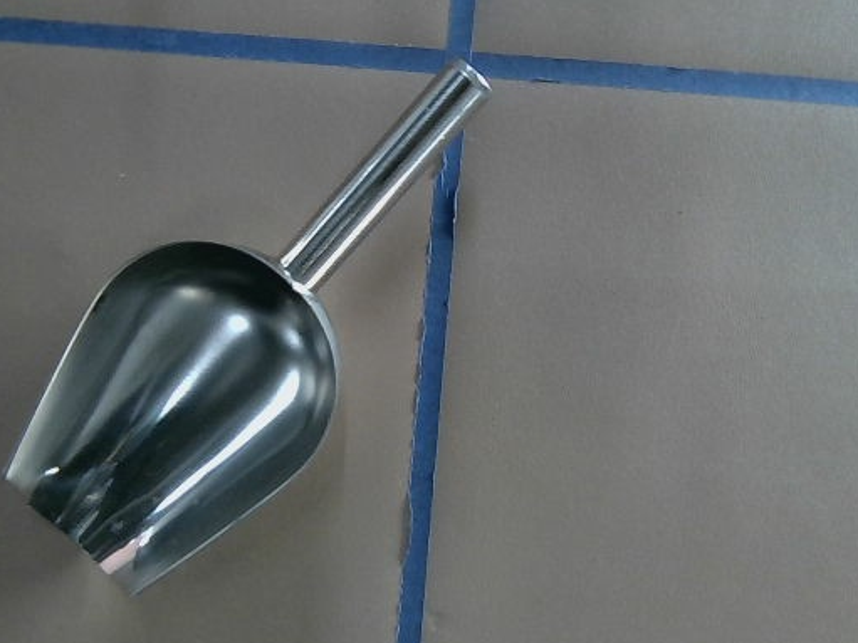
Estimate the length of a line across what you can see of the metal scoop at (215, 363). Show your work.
Real span ≈ 23.3 cm
Endpoints: (66, 533), (473, 71)
Span in pixels = √((473 − 66)² + (533 − 71)²) = 616 px
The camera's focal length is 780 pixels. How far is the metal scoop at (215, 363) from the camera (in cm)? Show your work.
Distance from the camera = focal length × real span ÷ span in pixels = 780 × 23.3 ÷ 616 = 29.5 cm
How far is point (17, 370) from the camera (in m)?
0.321
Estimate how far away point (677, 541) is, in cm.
32.0
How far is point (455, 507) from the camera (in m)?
0.320
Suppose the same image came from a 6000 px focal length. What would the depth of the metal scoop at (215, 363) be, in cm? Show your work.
Distance from the camera = focal length × real span ÷ span in pixels = 6000 × 23.3 ÷ 616 = 226.9 cm
